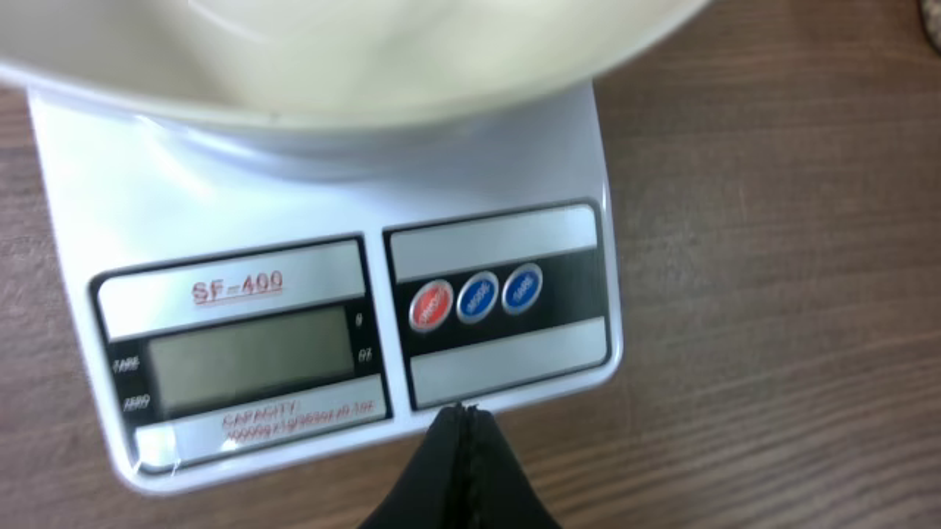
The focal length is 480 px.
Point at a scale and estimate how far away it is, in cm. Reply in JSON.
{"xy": [315, 296], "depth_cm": 13.0}
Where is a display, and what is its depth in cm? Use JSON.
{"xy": [216, 365], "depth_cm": 12.6}
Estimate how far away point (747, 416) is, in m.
0.188
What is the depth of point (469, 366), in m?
0.145
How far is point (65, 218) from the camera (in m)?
0.116
